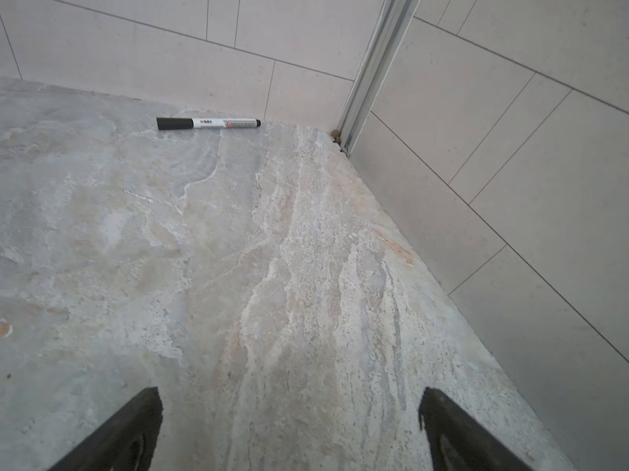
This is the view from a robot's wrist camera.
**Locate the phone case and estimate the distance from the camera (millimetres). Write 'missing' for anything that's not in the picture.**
missing

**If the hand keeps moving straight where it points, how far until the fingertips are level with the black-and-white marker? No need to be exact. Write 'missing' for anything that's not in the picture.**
Still 316 mm.

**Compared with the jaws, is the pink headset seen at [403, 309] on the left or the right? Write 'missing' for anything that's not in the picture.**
missing

